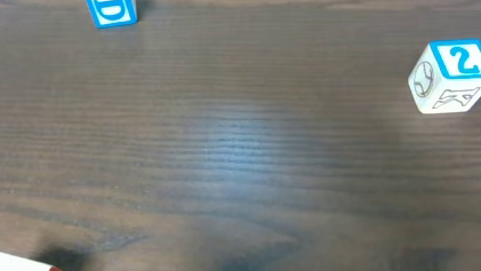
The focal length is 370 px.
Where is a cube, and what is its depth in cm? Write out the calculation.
Pixel: (453, 77)
Edges: (450, 41), (454, 111)
Apparent size = √((454 - 450)² + (111 - 41)²) = 70 px
Physical size ≈ 4.0 cm
Distance = focal length × physical size / apparent size = 370 × 4.0 / 70 = 21.1 cm
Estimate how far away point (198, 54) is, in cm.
25.3
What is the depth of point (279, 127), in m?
0.22
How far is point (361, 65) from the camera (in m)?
0.24
